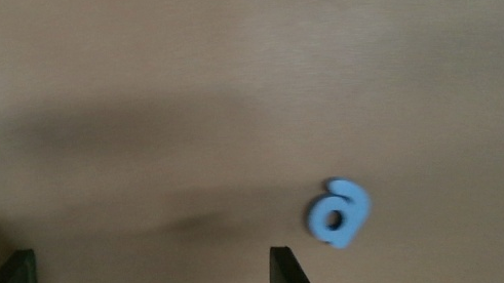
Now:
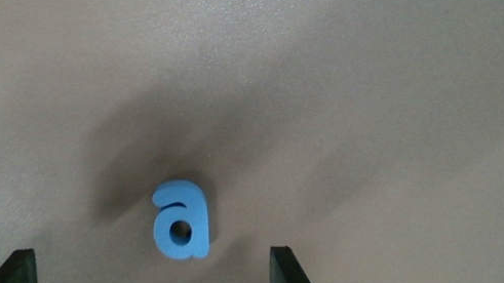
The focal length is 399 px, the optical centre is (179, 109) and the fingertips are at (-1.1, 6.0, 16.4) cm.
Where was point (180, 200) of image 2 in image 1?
[347, 194]
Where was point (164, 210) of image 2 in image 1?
[330, 198]
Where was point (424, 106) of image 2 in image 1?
out of view
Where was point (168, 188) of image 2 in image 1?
[347, 181]
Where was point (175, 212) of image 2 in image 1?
[337, 202]
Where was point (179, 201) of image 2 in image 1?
[346, 195]
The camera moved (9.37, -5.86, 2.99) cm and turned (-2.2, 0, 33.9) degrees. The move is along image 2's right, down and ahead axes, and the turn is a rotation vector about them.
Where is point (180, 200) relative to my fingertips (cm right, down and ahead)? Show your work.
In image 1: (347, 194)
Lens distortion: small
Corrected for the turn = (347, 194) rotated by (2.2, 0, -33.9) degrees = (361, 71)
Parallax in x = 361 − 180 = 181 px
Pixels from centre = 361 − 179 = 182 px
Depth = (focal length × move right − pixels from centre × move ahead) ÷ parallax = (399 × 9.37 − 182 × 2.99) ÷ 181 = (3738.63 − 544.18) ÷ 181 = 3194.45 ÷ 181 = 17.6 cm
Right of the camera = (x − centre x) × depth ÷ focal length = (180 − 179) × 17.6 ÷ 399 = 0.0 cm
Down from the camera = (y − centre y) × depth ÷ focal length = (200 − 109) × 17.6 ÷ 399 = 4.0 cm
From the fingertips = (right, down, depth) − fingertips = (0.0, 4.0, 17.6) − (-1.1, 6.0, 16.4) = (1.1, -2.0, 1.2) cm
Between the fingers? no
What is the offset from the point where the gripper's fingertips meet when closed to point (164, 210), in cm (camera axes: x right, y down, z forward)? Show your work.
In image 1: (330, 198)
Lens distortion: small
Corrected for the turn = (330, 198) rotated by (2.2, 0, -33.9) degrees = (349, 84)
Parallax in x = 349 − 164 = 185 px
Pixels from centre = 349 − 179 = 170 px
Depth = (focal length × move right − pixels from centre × move ahead) ÷ parallax = (399 × 9.37 − 170 × 2.99) ÷ 185 = (3738.63 − 508.3) ÷ 185 = 3230.33 ÷ 185 = 17.5 cm
Right of the camera = (x − centre x) × depth ÷ focal length = (164 − 179) × 17.5 ÷ 399 = -0.7 cm
Down from the camera = (y − centre y) × depth ÷ focal length = (210 − 109) × 17.5 ÷ 399 = 4.4 cm
From the fingertips = (right, down, depth) − fingertips = (-0.7, 4.4, 17.5) − (-1.1, 6.0, 16.4) = (0.4, -1.6, 1.1) cm
Between the fingers? maybe
